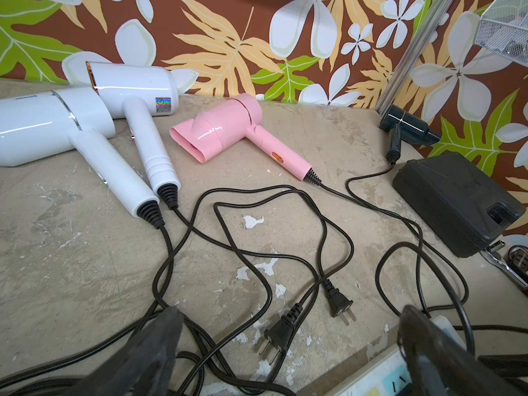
Prompt: Suppose the wrist-camera picture is spun 180 degrees. Of the illegible sticker at <163, 102> or the plug at <339, 303>, which ends up closer to the image's bottom?
Response: the illegible sticker

Prompt: If y increases upward from the bottom of the image, is the y of the pink blow dryer at <220, 125> minus the y of the white power strip at <381, 378> negative or positive?
Response: positive

Prompt: For the white power strip at <381, 378> to come late in a sideways sweep across the picture, which side should the sweep start on, left or right?
Response: left

Prompt: If the gripper visits the pink blow dryer at <220, 125> and then comes home, is the homeward part of the trip rightward as seen from the wrist camera?
Response: yes

Prompt: If the white power strip at <381, 378> shifted slightly left in the frame, would the horizontal distance between the white power strip at <381, 378> and the illegible sticker at <163, 102> shrink?
Response: yes

Prompt: If the illegible sticker at <163, 102> is going to bump into the plug at <339, 303> by moving sideways, it has to move which way in the picture, right or left?
Response: right

